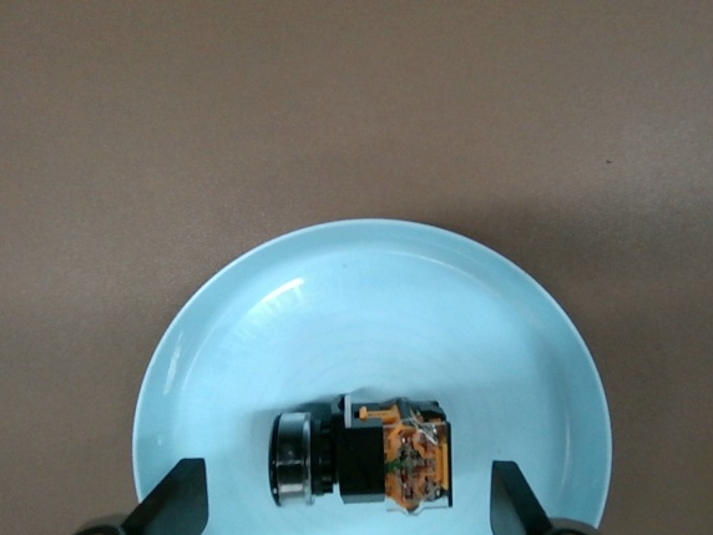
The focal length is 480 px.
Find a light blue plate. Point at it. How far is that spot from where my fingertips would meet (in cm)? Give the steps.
Where the fingertips would meet: at (348, 487), depth ≈ 16.4 cm
Light blue plate: at (377, 308), depth ≈ 19.4 cm
Forward = object depth - fingertip depth = 19.4 - 16.4 = 3.0 cm
Right of the fingertips ≈ 0.9 cm
Down from the fingertips ≈ -6.1 cm
Distance = sqrt(forward^2 + right^2 + down^2) = sqrt(3.0^2 + 0.9^2 + (-6.1)^2) = 6.9 cm
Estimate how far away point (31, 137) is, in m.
0.193
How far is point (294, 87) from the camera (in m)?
0.191
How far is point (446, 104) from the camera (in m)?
0.192
